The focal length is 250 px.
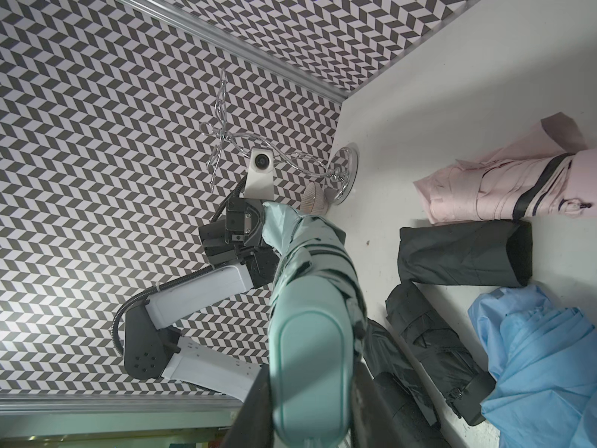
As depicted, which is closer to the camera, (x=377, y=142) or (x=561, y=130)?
(x=561, y=130)

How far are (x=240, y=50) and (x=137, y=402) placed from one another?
3.205 ft

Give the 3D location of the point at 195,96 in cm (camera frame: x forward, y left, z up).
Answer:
(67.0, 27.5, 31.6)

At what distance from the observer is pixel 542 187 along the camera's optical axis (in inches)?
9.14

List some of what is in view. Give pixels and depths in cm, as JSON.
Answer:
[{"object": "pink umbrella", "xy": [518, 186], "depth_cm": 24.8}]

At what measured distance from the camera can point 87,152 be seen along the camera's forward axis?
60.7 cm

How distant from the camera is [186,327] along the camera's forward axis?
74.0 cm

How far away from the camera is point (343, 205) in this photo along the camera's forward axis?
2.027ft

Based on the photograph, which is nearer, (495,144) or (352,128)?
(495,144)

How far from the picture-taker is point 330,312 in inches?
2.63

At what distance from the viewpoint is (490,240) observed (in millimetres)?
261

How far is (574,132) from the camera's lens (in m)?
0.243

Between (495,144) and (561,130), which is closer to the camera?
(561,130)

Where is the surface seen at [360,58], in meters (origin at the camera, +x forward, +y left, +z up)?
(0.595, -0.143, 0.357)

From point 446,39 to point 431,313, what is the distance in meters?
0.423

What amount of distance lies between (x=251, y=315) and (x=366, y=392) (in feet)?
2.608

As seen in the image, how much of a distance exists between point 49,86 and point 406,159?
790 mm

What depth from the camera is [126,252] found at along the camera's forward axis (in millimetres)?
662
